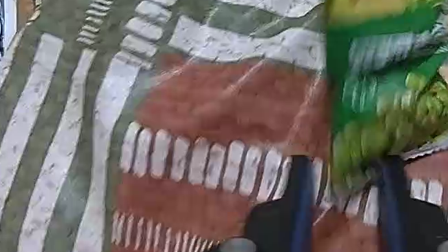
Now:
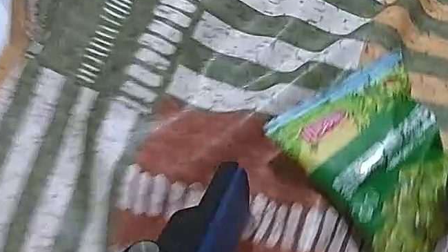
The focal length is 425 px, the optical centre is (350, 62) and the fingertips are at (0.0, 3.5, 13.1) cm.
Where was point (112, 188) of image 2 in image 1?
[111, 150]
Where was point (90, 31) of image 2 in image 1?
out of view
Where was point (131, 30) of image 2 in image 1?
out of view
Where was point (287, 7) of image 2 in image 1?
out of view
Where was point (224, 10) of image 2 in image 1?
out of view
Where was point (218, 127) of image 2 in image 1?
[225, 77]
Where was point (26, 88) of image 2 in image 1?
[24, 56]
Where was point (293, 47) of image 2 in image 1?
out of view
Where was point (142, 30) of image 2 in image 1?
out of view
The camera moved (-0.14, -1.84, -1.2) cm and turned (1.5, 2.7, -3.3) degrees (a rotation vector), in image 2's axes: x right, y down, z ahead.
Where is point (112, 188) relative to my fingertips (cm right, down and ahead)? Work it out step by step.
In image 1: (111, 150)
Lens distortion: too large to triangulate
Depth by eye ≈ 13.7 cm
Right of the camera ≈ -9.0 cm
Down from the camera ≈ 4.8 cm
Offset = (right, down, depth) - fingertips = (-9.0, 4.8, 13.7) - (0.0, 3.5, 13.1) = (-9.0, 1.3, 0.6) cm
Between the fingers? no
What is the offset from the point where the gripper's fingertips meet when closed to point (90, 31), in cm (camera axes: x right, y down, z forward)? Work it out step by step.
In image 1: out of view, so can't triangulate
Depth by eye ≈ 16.2 cm
Right of the camera ≈ -11.5 cm
Down from the camera ≈ -1.4 cm
Offset = (right, down, depth) - fingertips = (-11.5, -1.4, 16.2) - (0.0, 3.5, 13.1) = (-11.5, -4.9, 3.1) cm
Between the fingers? no
